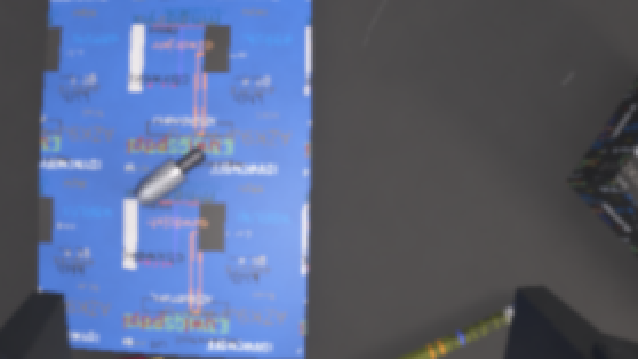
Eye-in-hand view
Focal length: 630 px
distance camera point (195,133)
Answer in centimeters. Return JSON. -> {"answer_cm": 31.0}
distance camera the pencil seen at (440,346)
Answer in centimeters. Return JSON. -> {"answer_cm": 32.4}
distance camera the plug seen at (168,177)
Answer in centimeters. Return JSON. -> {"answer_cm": 29.5}
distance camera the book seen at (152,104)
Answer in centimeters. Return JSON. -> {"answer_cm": 30.9}
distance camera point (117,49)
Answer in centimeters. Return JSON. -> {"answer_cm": 30.8}
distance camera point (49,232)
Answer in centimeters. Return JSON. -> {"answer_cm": 30.4}
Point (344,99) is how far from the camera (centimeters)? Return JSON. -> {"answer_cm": 32.9}
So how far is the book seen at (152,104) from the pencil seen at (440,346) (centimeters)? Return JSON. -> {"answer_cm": 19.7}
